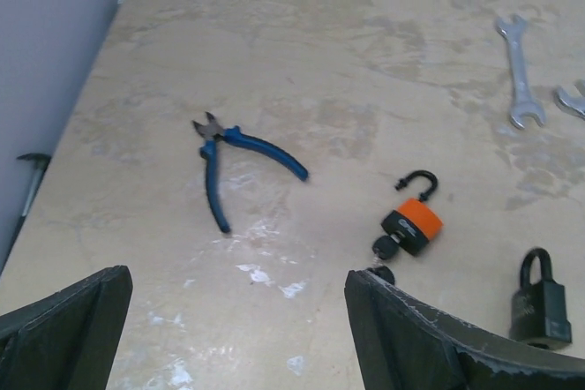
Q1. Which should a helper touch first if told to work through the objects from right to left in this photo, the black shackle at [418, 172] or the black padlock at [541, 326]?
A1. the black padlock

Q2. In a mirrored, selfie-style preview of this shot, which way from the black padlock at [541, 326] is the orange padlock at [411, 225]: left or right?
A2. right

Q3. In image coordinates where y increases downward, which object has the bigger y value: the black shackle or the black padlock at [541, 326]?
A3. the black padlock

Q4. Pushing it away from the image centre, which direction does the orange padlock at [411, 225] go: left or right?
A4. right

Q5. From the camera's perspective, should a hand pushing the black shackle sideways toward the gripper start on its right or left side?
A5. right

